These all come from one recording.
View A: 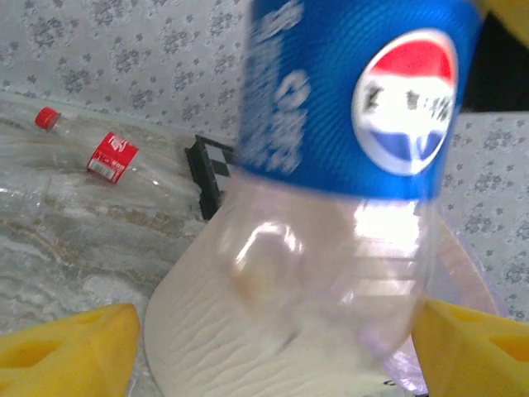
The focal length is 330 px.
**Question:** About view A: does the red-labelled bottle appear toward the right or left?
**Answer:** left

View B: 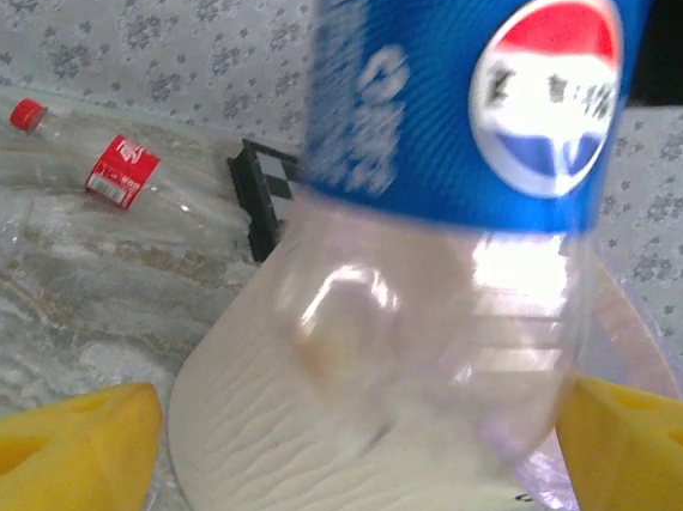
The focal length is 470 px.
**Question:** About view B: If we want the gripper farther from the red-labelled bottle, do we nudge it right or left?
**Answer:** right

